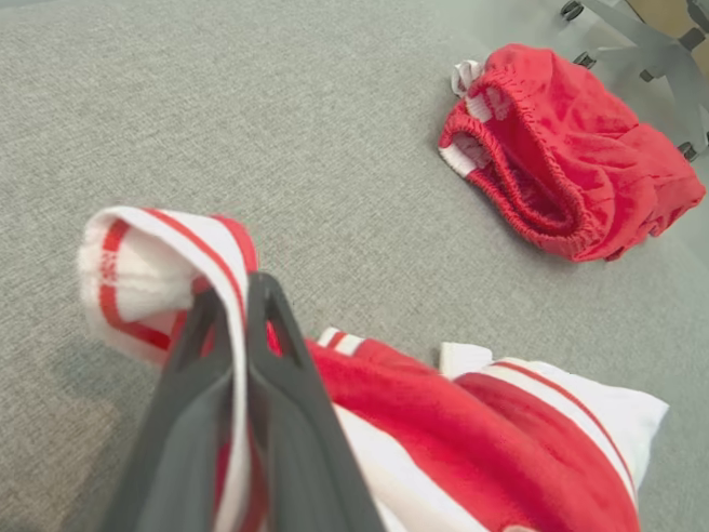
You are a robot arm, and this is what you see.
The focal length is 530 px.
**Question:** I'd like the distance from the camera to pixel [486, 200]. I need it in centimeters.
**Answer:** 30.5 cm.

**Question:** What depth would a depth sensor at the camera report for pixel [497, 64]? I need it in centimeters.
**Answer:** 32.4 cm.

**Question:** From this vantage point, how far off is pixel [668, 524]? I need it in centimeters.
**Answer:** 26.5 cm.

